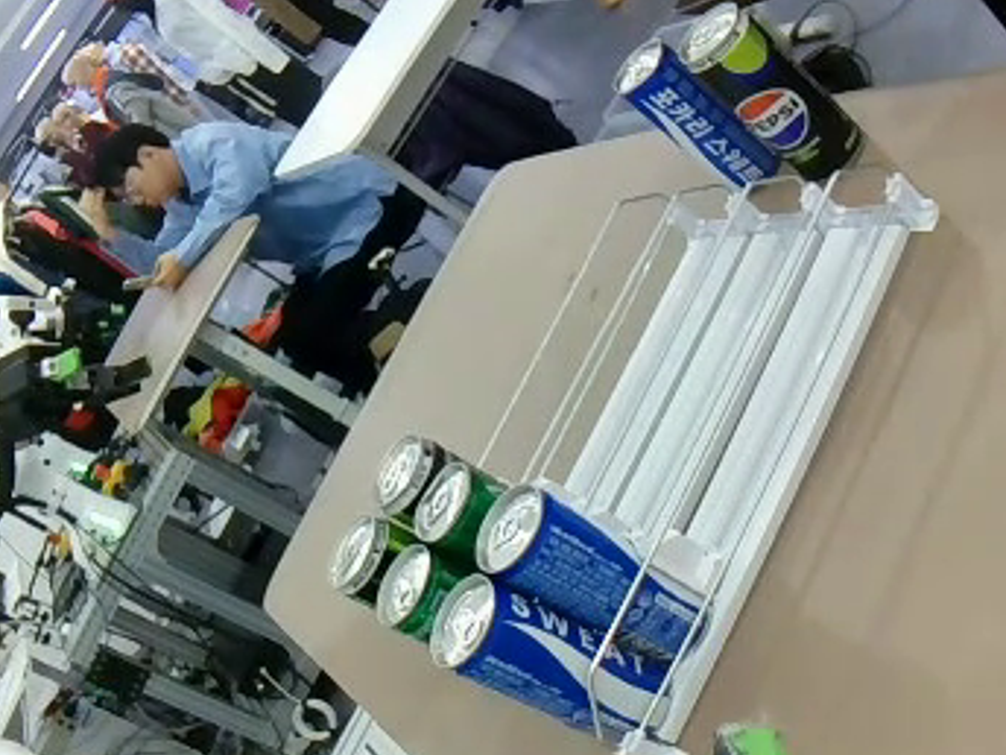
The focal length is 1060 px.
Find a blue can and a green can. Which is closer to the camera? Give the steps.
Blue can: pixel (536, 539), depth ≈ 53.1 cm
Green can: pixel (451, 510), depth ≈ 61.3 cm
Comparison: 53.1 < 61.3
Closer: blue can
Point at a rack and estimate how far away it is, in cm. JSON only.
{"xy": [712, 364], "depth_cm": 71.4}
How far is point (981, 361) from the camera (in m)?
0.529
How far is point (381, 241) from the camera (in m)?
2.915
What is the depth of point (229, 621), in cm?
289.6
